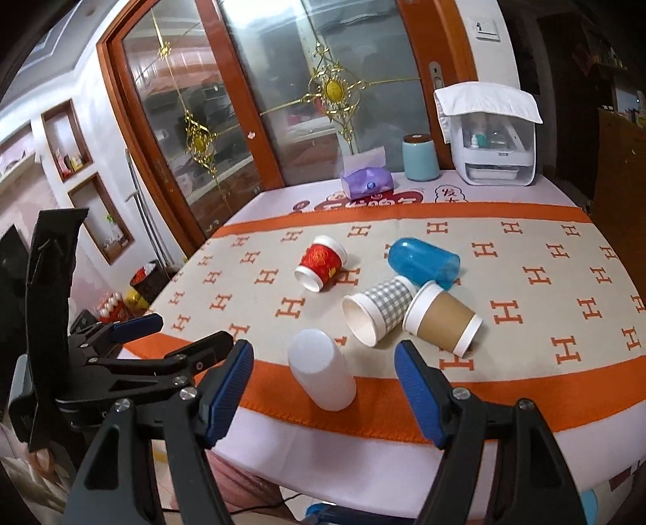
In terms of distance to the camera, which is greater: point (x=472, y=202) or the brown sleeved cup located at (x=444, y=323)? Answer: point (x=472, y=202)
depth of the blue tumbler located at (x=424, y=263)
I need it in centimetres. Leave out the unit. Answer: 33.1
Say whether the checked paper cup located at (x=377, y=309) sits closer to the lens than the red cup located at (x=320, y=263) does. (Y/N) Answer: Y
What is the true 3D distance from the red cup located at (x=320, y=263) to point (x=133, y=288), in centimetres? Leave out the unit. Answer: 155.1
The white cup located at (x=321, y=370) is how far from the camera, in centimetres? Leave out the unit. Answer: 21.1
